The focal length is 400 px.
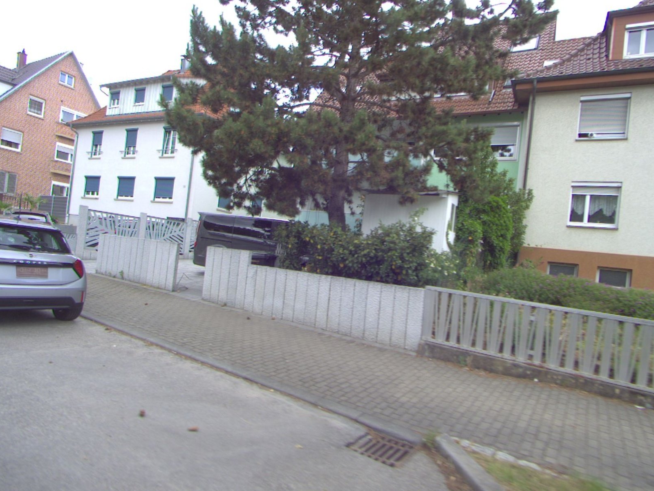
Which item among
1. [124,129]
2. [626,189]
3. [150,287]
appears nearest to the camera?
[150,287]

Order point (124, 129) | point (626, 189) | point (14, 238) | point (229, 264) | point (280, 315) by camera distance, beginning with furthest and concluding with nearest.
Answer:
point (124, 129) → point (626, 189) → point (229, 264) → point (280, 315) → point (14, 238)

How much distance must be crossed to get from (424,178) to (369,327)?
10.2 ft

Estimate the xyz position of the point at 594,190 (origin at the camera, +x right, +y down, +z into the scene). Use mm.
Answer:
(9140, -1821, 13383)

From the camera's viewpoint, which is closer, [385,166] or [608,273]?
[385,166]

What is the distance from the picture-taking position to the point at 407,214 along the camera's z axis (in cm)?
868

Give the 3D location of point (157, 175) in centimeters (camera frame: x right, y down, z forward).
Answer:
(-982, -389, 2407)

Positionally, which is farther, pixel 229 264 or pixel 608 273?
pixel 608 273

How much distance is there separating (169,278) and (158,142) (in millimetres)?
16878

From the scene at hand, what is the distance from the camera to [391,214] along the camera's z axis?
8866 millimetres

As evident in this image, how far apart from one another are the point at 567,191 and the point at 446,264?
8.74 metres

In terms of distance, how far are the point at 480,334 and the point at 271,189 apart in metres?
5.52

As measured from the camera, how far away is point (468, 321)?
19.7ft

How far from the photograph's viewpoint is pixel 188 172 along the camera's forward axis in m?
22.9

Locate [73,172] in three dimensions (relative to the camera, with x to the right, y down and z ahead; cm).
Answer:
(-1698, -468, 2812)

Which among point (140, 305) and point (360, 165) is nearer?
point (140, 305)

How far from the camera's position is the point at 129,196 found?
25299 mm

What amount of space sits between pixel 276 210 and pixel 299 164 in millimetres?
1422

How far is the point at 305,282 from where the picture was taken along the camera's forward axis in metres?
7.74

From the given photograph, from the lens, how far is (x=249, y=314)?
817cm

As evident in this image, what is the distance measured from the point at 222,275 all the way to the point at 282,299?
1.71 m

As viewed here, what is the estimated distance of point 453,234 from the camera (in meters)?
8.79

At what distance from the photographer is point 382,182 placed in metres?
7.82
